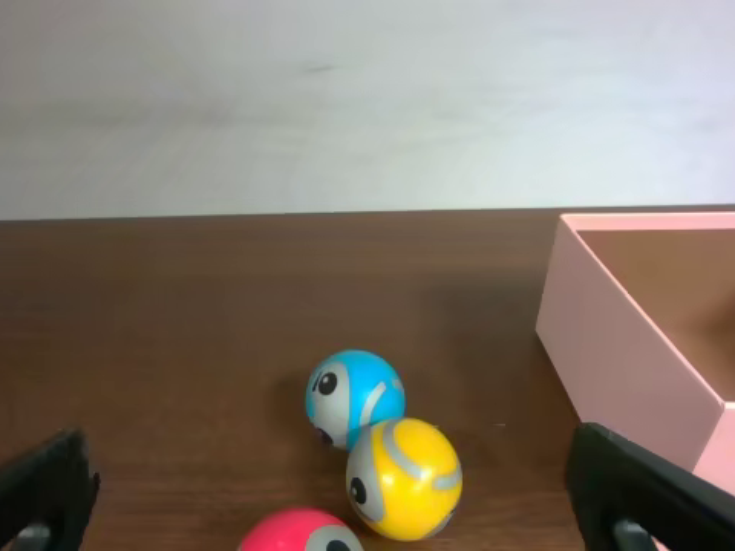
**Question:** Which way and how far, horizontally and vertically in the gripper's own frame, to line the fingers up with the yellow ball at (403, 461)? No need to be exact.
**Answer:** Right 3 cm / down 11 cm

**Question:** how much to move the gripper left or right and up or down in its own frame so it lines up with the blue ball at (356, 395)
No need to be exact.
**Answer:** Right 1 cm / down 11 cm

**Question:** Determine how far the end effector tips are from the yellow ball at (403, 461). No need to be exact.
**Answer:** Around 15 cm

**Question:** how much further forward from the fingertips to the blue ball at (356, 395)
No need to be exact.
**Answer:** Around 15 cm

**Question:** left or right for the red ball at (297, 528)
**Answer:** Left

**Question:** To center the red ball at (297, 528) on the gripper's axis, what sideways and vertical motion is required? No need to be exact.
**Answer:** Left 1 cm / down 11 cm

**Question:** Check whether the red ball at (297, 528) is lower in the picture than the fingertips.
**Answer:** Yes

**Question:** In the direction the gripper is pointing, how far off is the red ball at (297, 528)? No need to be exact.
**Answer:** Around 7 cm

